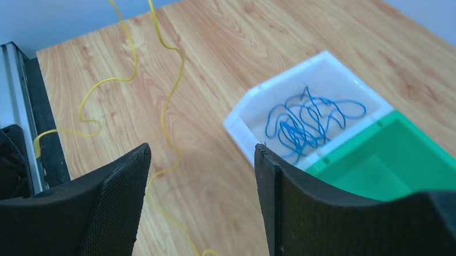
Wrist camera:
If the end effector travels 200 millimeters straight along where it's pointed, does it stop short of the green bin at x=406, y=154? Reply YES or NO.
NO

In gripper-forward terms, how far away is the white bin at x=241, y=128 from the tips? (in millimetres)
125 millimeters

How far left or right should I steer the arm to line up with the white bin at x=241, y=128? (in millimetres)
right 45 millimeters

